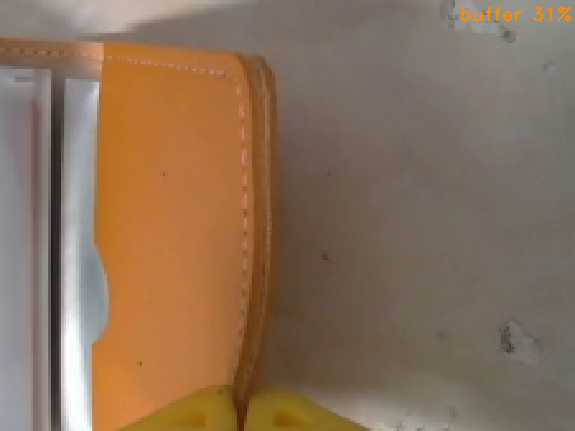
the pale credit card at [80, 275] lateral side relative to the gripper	left
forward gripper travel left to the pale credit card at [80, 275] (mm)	40
